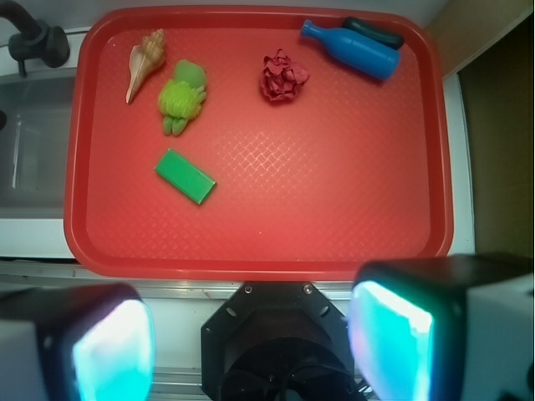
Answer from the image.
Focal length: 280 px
Which direction, right or left, is a sideways-moving arm going if it passes over the blue bottle at (351, 48) before the shell?
Answer:
left
In the picture, is moving to the shell from the centre a move towards or away from the right edge?
Answer:
away from
Which word wrongly describes where the blue bottle at (351, 48) is relative to the fuzzy green toy, right or left?
Answer:
left
Is it true that the fuzzy green toy is anywhere but the right half of the image?
Answer:
yes
